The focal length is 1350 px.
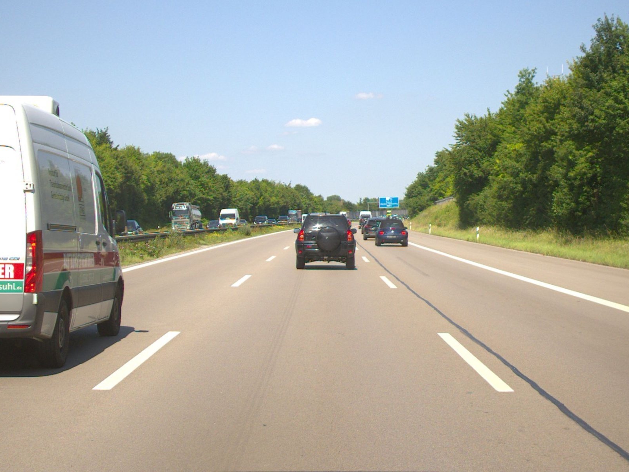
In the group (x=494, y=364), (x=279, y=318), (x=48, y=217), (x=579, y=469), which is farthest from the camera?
(x=279, y=318)

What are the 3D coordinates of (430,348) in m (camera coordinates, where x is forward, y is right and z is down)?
(15.89, 1.36, 1.31)

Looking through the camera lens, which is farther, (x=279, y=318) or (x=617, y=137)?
(x=617, y=137)

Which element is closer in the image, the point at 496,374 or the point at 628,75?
the point at 496,374

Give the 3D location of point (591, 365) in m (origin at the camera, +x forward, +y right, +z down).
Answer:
(14.12, 2.90, 1.36)

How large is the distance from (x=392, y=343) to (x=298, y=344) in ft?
3.79

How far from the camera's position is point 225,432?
31.4ft

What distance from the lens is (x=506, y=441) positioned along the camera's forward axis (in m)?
9.41

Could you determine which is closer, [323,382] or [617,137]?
[323,382]

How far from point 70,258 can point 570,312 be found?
1112 cm

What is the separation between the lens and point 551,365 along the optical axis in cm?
1418

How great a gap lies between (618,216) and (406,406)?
178ft

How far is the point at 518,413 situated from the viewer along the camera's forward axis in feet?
34.3

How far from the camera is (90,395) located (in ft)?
37.5

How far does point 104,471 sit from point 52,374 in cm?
505

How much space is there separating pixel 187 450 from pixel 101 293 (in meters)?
6.36

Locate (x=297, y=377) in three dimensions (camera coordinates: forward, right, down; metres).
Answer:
(12.86, -0.17, 1.34)

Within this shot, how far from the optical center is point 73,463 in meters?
8.26

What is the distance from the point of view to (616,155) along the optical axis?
6386 cm

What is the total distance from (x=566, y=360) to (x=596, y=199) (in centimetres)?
5697

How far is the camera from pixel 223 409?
10.6 meters

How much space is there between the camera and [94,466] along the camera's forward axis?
822 centimetres

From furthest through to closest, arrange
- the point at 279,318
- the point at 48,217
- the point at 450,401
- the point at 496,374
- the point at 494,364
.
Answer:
the point at 279,318 → the point at 494,364 → the point at 496,374 → the point at 48,217 → the point at 450,401
